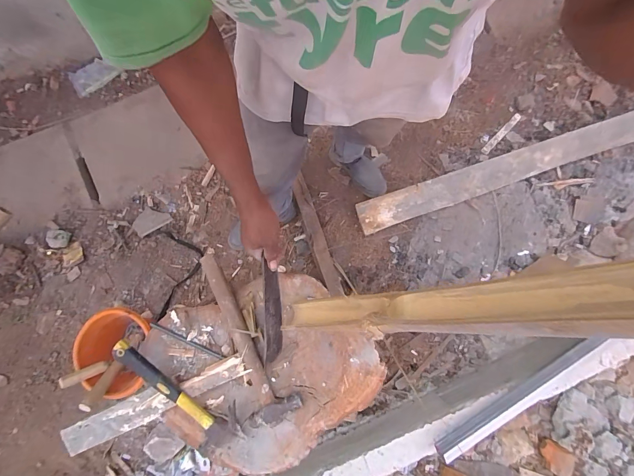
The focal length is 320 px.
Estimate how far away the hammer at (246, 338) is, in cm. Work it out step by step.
Edge pixels: (207, 251), (272, 404)
True size across the line of sight ≈ 31.1 cm
Apparent size = √((272 − 207)² + (404 − 251)²) = 166 px
Depth = focal length × true size ÷ apparent size = 320 × 31.1 ÷ 166 = 60.0 cm
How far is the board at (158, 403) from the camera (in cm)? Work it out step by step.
Edge pixels: (64, 446), (241, 360)
True size across the line of sight ≈ 35.9 cm
Apparent size = √((241 − 64)² + (446 − 360)²) = 197 px
Depth = focal length × true size ÷ apparent size = 320 × 35.9 ÷ 197 = 58.3 cm
